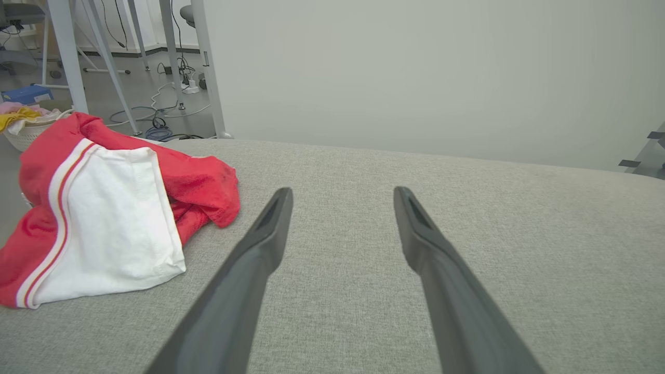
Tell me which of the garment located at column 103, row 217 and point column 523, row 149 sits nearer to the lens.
garment located at column 103, row 217
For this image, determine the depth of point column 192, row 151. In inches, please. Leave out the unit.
16.3
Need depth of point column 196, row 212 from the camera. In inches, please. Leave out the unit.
10.5
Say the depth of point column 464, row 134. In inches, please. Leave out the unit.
26.4
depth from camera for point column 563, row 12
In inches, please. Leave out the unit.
19.4
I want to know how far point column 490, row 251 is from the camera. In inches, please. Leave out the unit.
10.4
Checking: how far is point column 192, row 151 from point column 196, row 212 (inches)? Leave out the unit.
7.5
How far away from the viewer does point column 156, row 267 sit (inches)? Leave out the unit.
8.3
